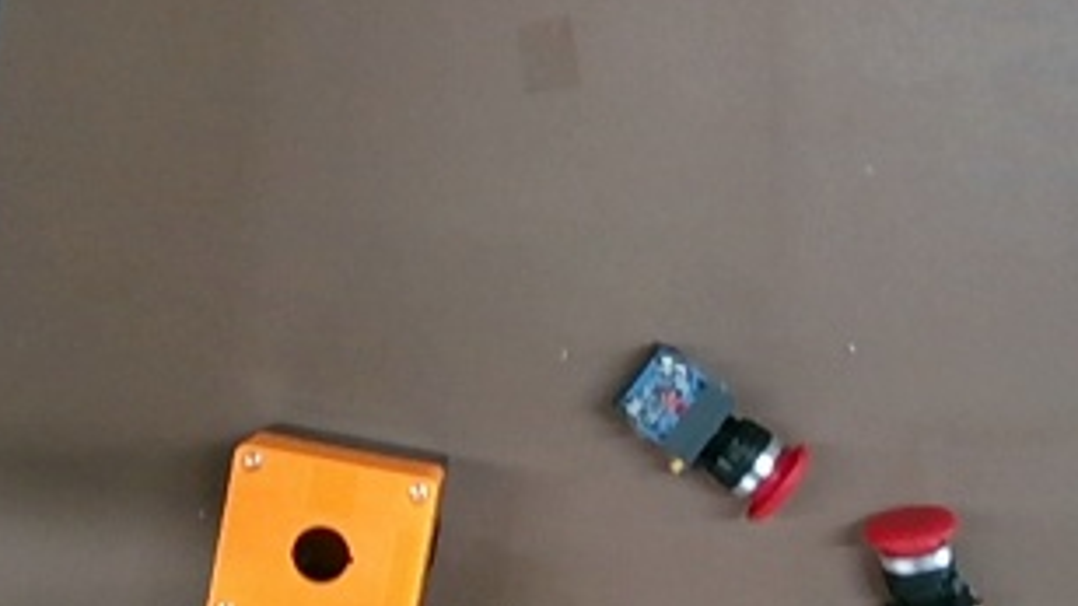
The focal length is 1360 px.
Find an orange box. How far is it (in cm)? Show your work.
Location: (330, 523)
Opposite edges: (223, 529), (427, 565)
Apparent span = √((427 - 223)² + (565 - 529)²) = 207 px
Real span ≈ 7.8 cm
Depth = focal length · real span / apparent span = 1360 · 7.8 / 207 = 51.2 cm
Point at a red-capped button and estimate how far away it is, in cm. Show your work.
Location: (908, 534)
Opposite edges: (866, 532), (957, 532)
Apparent span = 957 - 866 = 91 px
Real span ≈ 3.6 cm
Depth = focal length · real span / apparent span = 1360 · 3.6 / 91 = 53.8 cm
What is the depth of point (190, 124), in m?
0.567
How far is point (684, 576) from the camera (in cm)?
56.9
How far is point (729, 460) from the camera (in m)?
0.539
